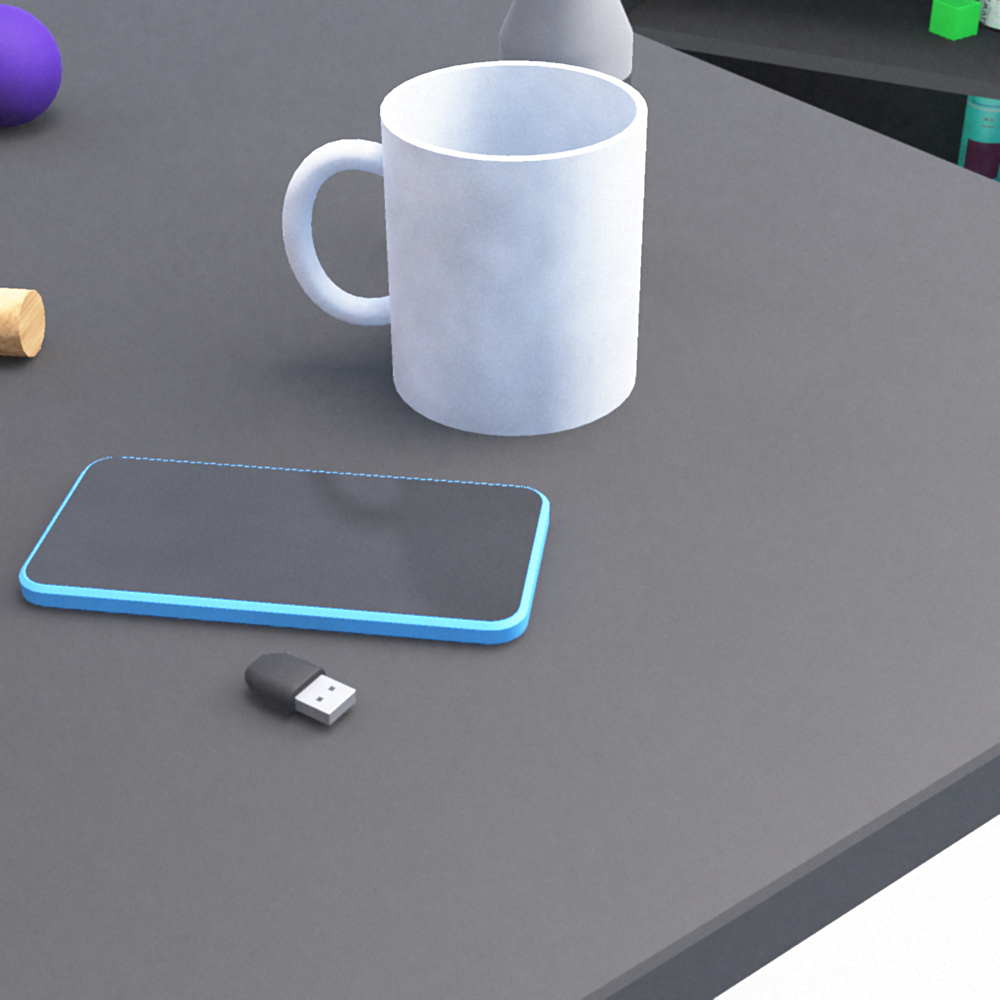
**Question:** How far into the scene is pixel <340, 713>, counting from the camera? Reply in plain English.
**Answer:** Roughly 469 millimeters from the viewpoint.

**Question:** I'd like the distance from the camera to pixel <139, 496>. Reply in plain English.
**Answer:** Estimated at 549 millimeters.

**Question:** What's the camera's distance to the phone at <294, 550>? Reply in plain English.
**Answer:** Roughly 524 millimeters.

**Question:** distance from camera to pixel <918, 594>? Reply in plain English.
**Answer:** Around 517 millimeters.

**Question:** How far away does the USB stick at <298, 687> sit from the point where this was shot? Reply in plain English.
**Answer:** The camera is 470 millimeters from the USB stick at <298, 687>.

